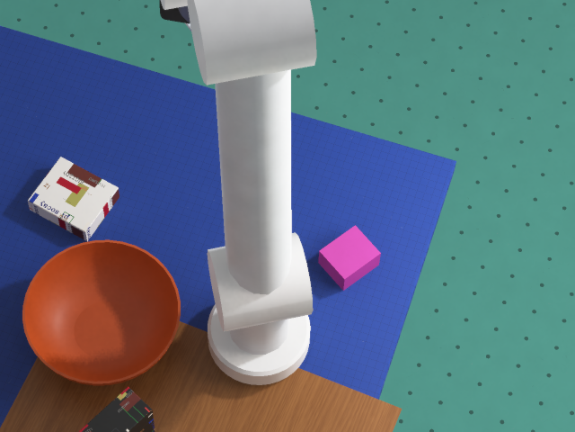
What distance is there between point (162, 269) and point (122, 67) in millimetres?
328

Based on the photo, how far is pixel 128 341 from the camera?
203.4 cm

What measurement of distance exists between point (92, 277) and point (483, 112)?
136.7 centimetres

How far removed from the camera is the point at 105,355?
2024 mm

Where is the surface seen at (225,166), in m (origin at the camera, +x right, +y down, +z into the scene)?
(-0.062, -0.048, 1.692)

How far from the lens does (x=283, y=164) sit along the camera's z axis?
5.532ft

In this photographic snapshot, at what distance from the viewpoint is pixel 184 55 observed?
10.813ft

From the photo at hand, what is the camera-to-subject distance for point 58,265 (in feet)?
6.67

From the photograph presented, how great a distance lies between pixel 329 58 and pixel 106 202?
50.19 inches

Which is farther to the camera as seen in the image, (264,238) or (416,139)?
(416,139)

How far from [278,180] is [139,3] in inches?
67.66

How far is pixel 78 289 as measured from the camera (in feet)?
6.74

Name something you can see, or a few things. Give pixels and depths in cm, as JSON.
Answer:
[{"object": "bowl", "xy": [101, 312], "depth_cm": 205.0}]

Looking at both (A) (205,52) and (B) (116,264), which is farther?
(B) (116,264)

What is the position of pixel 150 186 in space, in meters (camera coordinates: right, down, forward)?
(-0.171, -0.037, 2.137)

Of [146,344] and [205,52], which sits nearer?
[205,52]

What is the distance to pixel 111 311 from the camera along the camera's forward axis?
205.1 centimetres

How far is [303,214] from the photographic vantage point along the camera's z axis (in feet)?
6.97
